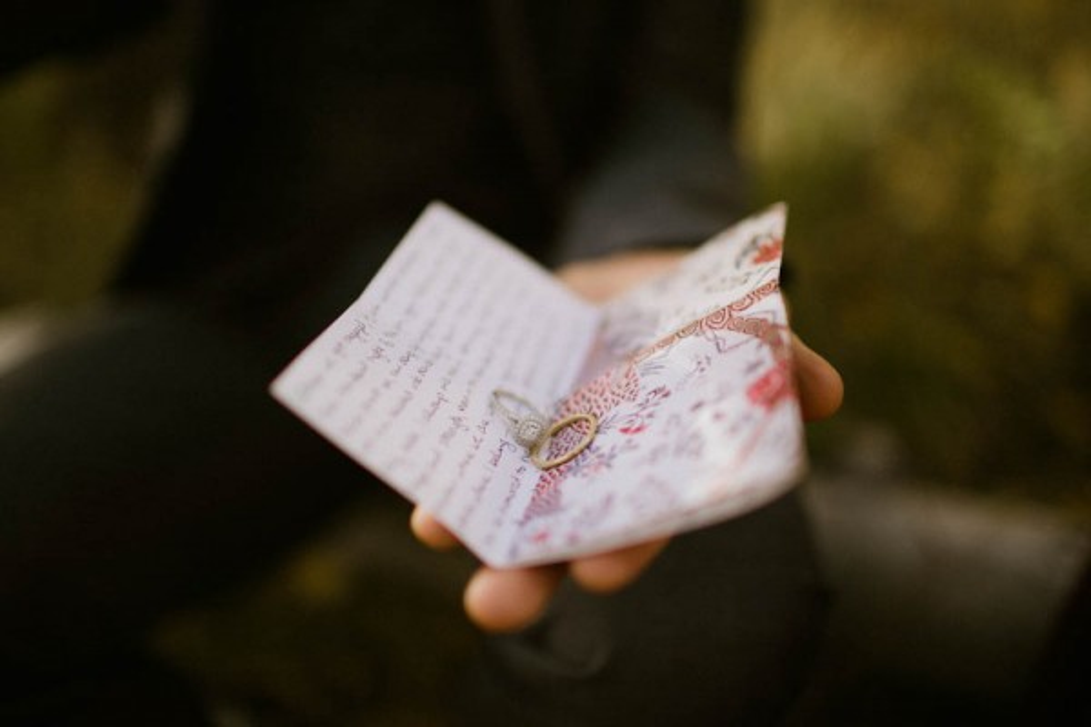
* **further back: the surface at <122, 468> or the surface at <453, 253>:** The surface at <122, 468>
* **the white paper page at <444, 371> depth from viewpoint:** 28.9 cm
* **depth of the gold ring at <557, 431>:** 30.0 cm
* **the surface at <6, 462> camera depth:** 39.4 cm
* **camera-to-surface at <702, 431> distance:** 26.0 cm
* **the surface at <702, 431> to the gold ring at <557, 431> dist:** 5.3 cm
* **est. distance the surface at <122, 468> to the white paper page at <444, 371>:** 18.1 cm
